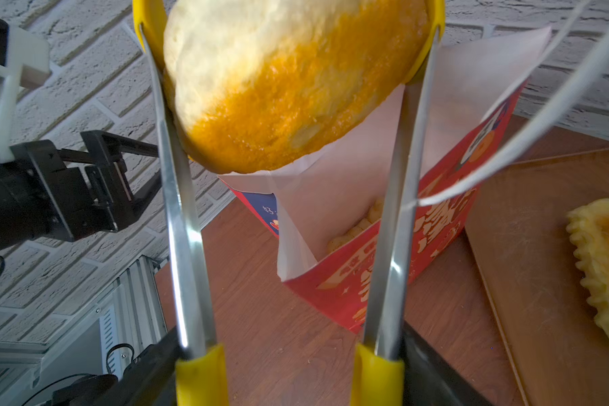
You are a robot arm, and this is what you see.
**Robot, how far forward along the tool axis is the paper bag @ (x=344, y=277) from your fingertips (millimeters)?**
approximately 51 millimeters

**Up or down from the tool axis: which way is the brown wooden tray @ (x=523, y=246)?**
down

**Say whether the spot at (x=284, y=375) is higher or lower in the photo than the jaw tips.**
lower

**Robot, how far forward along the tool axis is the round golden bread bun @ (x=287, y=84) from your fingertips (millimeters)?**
approximately 16 millimeters

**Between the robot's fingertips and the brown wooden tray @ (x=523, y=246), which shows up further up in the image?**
the brown wooden tray @ (x=523, y=246)

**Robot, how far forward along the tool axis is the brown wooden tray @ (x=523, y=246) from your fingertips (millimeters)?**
approximately 181 millimeters

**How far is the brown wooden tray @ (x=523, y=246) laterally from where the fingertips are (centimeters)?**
30.0 centimeters right

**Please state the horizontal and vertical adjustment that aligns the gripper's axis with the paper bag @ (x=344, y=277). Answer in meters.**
0.033 meters right and 0.023 meters down

